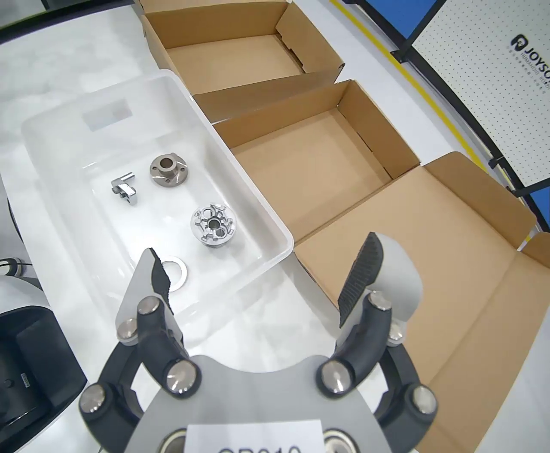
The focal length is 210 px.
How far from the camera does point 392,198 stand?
0.999 ft

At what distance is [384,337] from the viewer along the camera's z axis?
0.068 meters

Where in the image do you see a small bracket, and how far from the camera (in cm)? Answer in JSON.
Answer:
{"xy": [123, 186], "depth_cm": 28.8}

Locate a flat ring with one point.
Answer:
[175,273]

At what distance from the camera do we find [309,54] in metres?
0.431

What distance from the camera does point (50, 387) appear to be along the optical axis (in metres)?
0.443

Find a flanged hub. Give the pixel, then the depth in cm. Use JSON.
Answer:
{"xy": [169, 168], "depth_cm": 30.1}

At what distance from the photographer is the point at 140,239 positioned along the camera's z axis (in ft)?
0.940

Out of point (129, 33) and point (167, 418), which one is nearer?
point (167, 418)

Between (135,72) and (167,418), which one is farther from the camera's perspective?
(135,72)

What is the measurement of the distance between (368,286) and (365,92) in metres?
0.443

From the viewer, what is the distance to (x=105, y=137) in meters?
0.291

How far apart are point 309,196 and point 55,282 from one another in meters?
0.377

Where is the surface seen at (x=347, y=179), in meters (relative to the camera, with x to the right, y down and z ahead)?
(0.145, -0.085, 0.385)

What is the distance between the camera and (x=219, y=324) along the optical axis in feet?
0.904

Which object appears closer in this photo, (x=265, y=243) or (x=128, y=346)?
(x=128, y=346)

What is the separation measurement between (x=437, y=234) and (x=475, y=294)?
0.087 metres

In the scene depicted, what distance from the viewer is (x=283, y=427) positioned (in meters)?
0.047

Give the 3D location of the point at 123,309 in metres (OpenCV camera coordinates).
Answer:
(-0.059, 0.034, 0.082)

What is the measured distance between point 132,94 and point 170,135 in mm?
84
